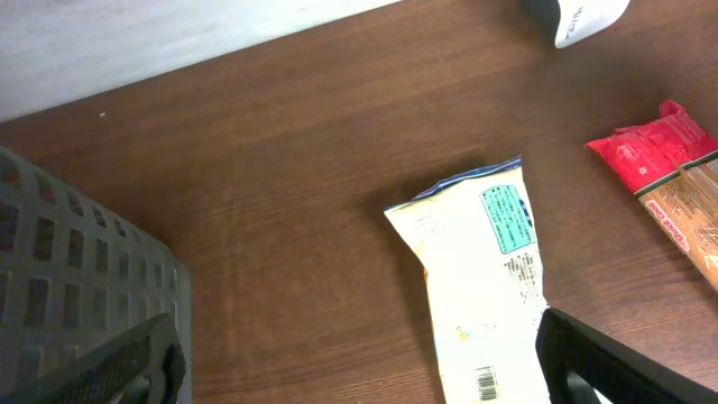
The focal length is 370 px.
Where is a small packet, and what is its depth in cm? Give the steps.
Pixel: (462, 225)
Edges: (429, 301), (541, 278)
Span in pixels = sqrt((541 - 429)^2 + (301 - 278)^2) = 114 px
Real span: about 9.5 cm
Distance = focal length * real span / span in pixels = 370 * 9.5 / 114 = 30.8 cm
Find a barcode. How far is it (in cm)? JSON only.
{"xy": [485, 372], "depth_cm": 30.5}
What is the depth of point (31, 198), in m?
0.203
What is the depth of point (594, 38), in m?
0.417
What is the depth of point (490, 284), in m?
0.311
